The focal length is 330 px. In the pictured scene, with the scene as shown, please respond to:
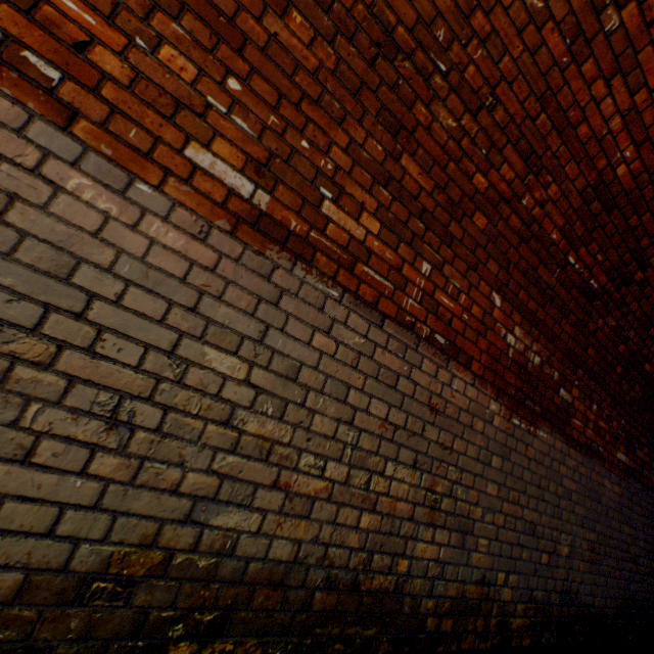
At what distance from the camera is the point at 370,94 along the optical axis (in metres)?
1.77

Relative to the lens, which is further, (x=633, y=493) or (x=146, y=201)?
(x=633, y=493)

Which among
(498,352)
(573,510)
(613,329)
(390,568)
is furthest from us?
(613,329)

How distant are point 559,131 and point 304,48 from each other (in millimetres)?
1859

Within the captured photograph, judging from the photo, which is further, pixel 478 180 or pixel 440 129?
pixel 478 180

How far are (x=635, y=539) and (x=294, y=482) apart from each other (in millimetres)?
4839

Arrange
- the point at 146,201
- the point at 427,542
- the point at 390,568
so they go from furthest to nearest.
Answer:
the point at 427,542 > the point at 390,568 > the point at 146,201

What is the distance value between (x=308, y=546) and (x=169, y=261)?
4.56 feet

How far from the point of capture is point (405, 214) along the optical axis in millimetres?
1971

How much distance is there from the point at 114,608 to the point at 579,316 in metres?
3.82

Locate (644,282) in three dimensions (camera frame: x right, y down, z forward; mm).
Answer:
(3154, -442, 3250)

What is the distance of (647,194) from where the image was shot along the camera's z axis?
2703 mm

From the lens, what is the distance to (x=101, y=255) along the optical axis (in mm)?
1149

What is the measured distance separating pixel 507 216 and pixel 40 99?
2.63m

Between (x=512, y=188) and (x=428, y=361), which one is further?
(x=512, y=188)

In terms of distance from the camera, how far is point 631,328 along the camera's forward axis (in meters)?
3.51

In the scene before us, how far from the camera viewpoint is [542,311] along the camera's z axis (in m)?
2.80

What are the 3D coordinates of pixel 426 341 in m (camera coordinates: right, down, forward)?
(0.63, 0.09, 2.06)

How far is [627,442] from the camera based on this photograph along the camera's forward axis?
3.92 metres

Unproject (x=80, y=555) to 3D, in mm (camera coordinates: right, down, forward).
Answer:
(-797, 737, 1056)

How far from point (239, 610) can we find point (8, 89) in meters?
2.03

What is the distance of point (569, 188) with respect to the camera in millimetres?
2508

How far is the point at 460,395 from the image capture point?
2.22m
